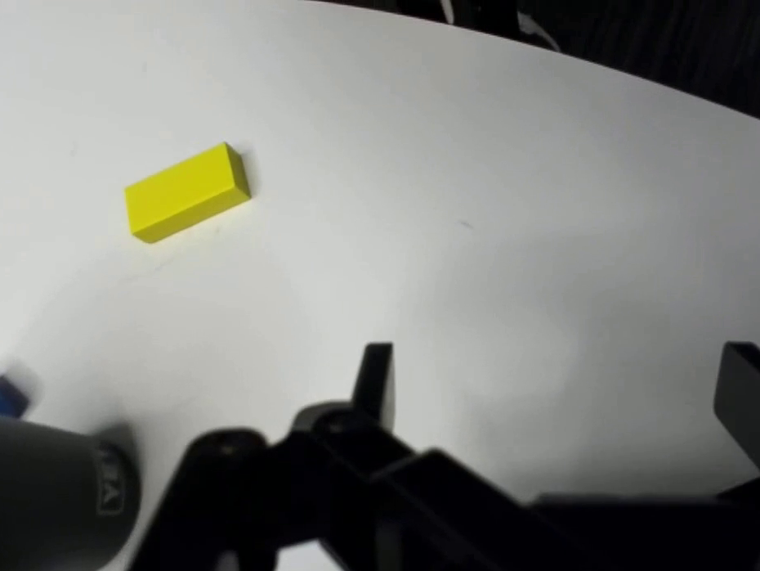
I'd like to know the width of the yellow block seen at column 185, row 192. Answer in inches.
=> Somewhere near 1.2 in.
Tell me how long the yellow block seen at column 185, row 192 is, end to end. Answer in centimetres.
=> I make the yellow block seen at column 185, row 192 about 6.3 cm.
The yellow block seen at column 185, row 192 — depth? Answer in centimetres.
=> About 29.3 cm.
